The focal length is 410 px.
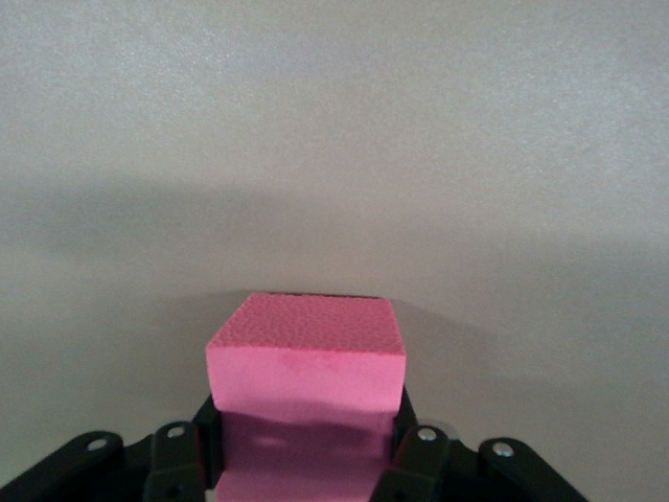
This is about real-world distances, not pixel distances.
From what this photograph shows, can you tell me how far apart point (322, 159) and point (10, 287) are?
163mm

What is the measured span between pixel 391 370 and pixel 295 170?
0.093m

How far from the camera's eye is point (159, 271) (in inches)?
7.32

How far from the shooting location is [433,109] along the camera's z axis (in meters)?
0.162

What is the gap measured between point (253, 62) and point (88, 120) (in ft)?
0.252

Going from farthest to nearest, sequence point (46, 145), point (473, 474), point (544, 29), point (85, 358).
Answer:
point (85, 358) → point (46, 145) → point (544, 29) → point (473, 474)

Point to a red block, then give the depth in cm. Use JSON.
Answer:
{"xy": [305, 361], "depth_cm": 12.1}

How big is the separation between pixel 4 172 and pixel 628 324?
0.285m

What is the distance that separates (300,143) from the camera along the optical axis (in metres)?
0.168

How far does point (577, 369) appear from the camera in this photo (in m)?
0.181

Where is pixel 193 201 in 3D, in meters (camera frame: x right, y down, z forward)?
(-0.063, -0.024, 0.177)

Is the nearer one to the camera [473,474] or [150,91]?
[473,474]

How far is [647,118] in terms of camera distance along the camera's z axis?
15.7cm

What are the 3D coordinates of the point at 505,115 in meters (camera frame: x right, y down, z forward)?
(0.067, -0.056, 0.160)

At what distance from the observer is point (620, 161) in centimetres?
16.1

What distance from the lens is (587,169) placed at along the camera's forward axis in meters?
0.163

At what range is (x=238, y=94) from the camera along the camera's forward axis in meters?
0.166

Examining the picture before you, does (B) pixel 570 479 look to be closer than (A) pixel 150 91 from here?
No
